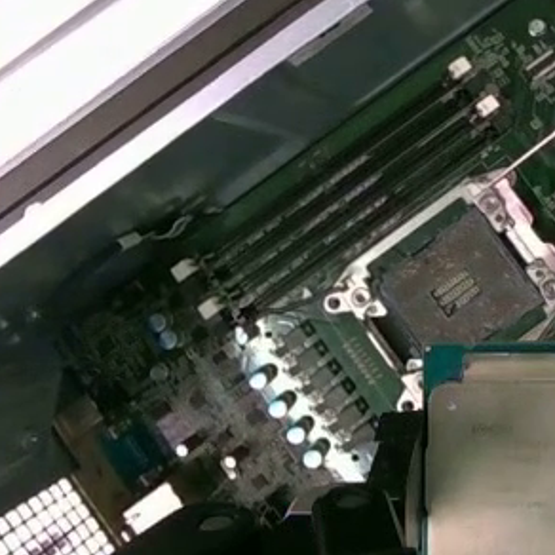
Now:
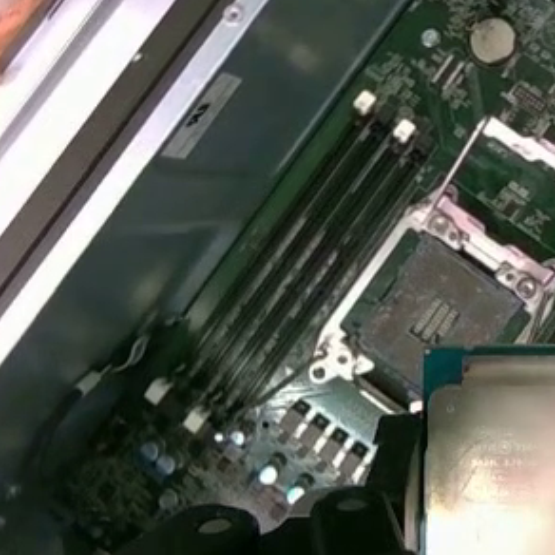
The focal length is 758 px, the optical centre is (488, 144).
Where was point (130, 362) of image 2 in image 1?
[168, 235]
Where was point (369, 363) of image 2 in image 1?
[383, 310]
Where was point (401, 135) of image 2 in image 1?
[484, 109]
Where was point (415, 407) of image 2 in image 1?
[412, 364]
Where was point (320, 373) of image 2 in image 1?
[334, 304]
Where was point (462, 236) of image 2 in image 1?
[508, 221]
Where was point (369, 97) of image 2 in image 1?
[465, 65]
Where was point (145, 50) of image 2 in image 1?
out of view
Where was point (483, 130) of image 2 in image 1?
out of view
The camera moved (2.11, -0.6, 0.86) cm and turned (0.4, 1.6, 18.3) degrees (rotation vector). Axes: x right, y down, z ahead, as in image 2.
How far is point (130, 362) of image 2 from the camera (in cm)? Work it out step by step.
In image 1: (168, 235)
Lens distortion: small
Corrected for the turn = (168, 235) rotated by (-0.4, -1.6, -18.3) degrees = (189, 342)
Shift in x = 189 − 130 = 59 px
Pixels from centre = 189 − 488 = -299 px
Depth = (focal length × move right − pixels from centre × move ahead) ÷ shift = (758 × 2.11 − (-299) × 0.86) ÷ 59 = (1599.38 − (-257.14)) ÷ 59 = 1856.52 ÷ 59 = 31.5 cm
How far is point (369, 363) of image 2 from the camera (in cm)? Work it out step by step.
In image 1: (383, 310)
Lens distortion: small
Corrected for the turn = (383, 310) rotated by (-0.4, -1.6, -18.3) degrees = (420, 344)
Shift in x = 420 − 369 = 51 px
Pixels from centre = 420 − 488 = -68 px
Depth = (focal length × move right − pixels from centre × move ahead) ÷ shift = (758 × 2.11 − (-68) × 0.86) ÷ 51 = (1599.38 − (-58.48)) ÷ 51 = 1657.86 ÷ 51 = 32.5 cm
